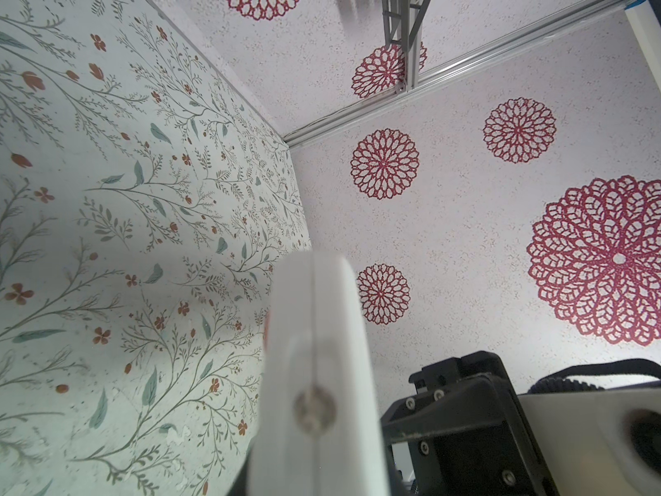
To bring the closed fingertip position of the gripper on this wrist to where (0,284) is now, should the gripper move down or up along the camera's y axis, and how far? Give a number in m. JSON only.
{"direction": "up", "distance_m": 0.027}

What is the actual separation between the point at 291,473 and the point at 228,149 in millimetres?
544

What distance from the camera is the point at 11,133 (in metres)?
0.20

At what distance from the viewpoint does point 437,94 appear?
32.86 inches

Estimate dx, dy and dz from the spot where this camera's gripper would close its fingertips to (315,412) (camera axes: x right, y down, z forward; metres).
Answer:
(0.002, -0.019, -0.039)

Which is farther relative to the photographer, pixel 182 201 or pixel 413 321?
pixel 413 321

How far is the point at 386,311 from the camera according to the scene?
0.84 meters

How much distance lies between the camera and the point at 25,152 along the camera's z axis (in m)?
0.21

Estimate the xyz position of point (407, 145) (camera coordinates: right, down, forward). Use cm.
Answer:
(23.2, -29.3, 85.3)

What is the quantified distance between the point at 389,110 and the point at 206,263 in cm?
74.0

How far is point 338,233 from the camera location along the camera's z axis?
0.90m

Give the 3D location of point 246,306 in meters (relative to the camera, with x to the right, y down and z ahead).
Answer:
(-0.136, 0.087, 0.441)

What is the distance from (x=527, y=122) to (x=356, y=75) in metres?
0.48

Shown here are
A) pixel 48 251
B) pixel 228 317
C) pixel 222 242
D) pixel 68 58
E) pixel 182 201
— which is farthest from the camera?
pixel 222 242

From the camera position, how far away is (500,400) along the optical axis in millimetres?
149

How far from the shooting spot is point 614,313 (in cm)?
69.5

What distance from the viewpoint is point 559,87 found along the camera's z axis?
750mm

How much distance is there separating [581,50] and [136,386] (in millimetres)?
1129

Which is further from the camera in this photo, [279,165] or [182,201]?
[279,165]

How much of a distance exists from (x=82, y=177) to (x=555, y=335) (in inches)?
38.02

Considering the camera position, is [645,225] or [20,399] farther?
[645,225]

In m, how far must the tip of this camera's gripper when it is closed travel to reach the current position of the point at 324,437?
0.04

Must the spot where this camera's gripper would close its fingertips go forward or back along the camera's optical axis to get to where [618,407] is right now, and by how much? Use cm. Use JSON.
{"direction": "forward", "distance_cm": 2.2}

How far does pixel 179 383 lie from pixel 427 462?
0.30m

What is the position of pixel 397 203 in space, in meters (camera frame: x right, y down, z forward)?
(0.201, -0.128, 0.852)

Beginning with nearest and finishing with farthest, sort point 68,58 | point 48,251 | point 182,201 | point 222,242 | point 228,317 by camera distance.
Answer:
1. point 48,251
2. point 68,58
3. point 182,201
4. point 228,317
5. point 222,242

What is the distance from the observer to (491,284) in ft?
2.53
